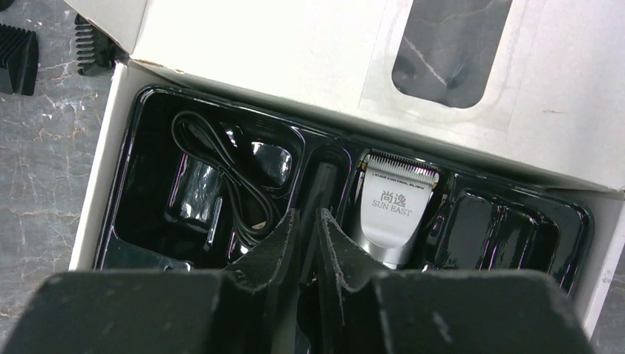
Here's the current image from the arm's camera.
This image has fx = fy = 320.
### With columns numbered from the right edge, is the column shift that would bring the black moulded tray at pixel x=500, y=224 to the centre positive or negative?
Positive

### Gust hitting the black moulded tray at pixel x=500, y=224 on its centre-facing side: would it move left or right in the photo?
Right

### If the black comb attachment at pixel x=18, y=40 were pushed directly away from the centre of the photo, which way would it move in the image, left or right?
Left

